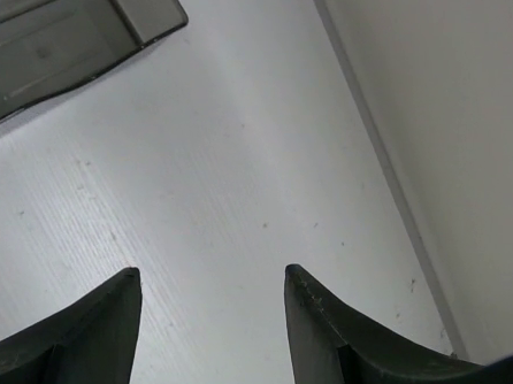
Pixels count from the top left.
how far from the smoky grey bin at (30,22) are the gripper tips right now
Close to 273mm.
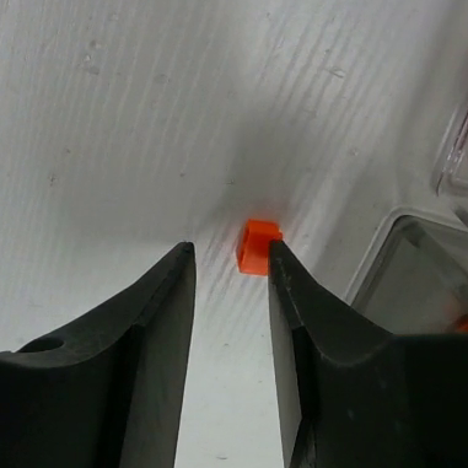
how far from the tiny orange brick at (258,246) are the gripper tips right now
Close to 10mm.
